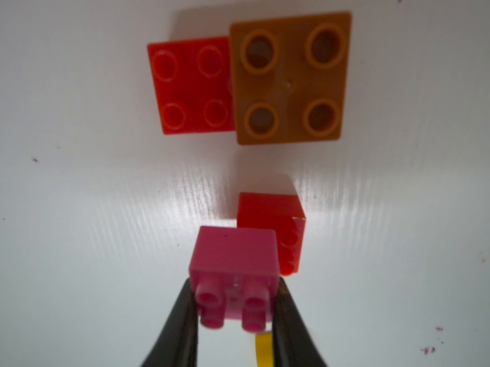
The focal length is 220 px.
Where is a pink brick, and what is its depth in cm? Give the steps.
Location: (234, 262)
Edge pixels: (190, 275), (278, 281)
Size in the image = √((278 − 190)² + (281 − 275)²) = 88 px
Actual size ≈ 3.2 cm
Depth = focal length × actual size / size in the image = 220 × 3.2 / 88 = 8.0 cm
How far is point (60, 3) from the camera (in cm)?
9.1
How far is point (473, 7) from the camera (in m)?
0.085
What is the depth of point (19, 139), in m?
0.112
